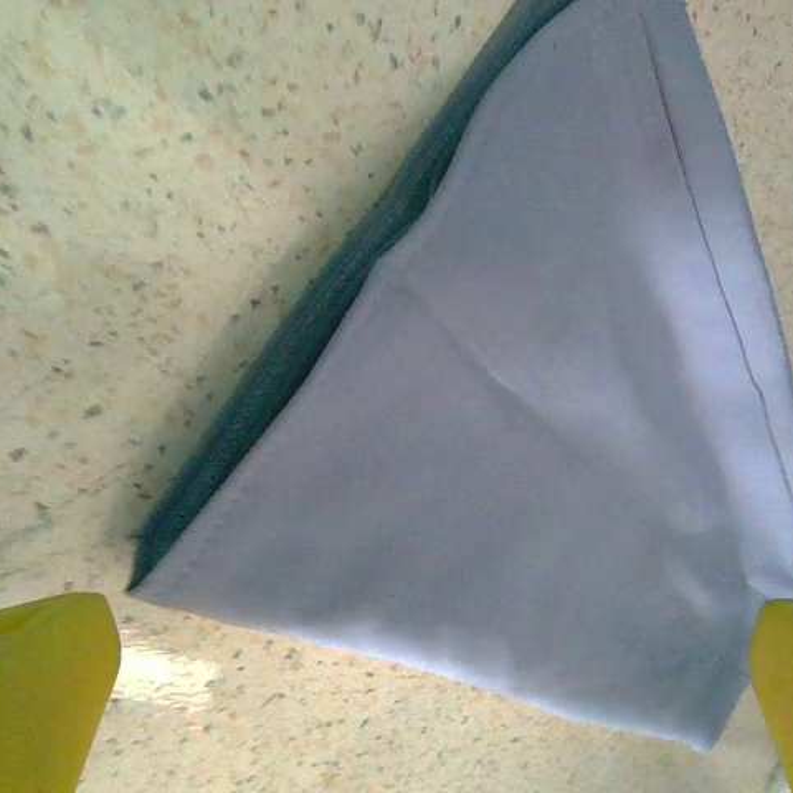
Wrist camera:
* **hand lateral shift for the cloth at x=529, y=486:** Right by 39 millimetres.
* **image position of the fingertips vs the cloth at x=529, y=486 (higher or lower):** Lower.
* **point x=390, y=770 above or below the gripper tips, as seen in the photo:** Below.
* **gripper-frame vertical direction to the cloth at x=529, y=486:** Down.
